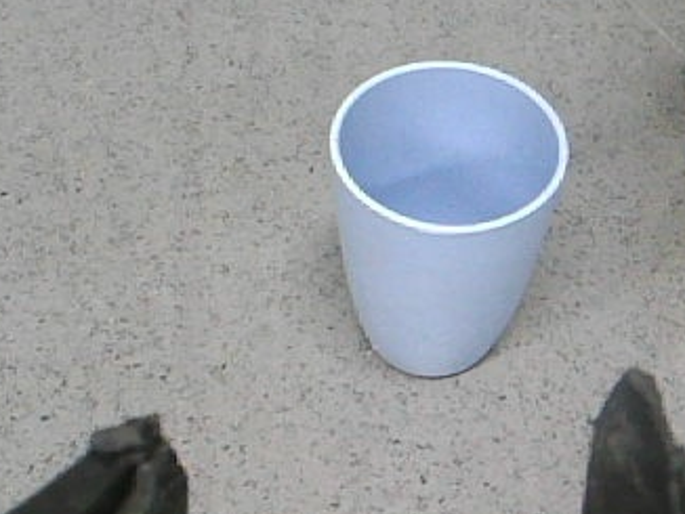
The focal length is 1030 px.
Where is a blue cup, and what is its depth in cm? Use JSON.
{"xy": [450, 154], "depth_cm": 38.2}
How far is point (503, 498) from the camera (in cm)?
37.3
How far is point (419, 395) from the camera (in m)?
0.398
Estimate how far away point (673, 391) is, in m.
0.404
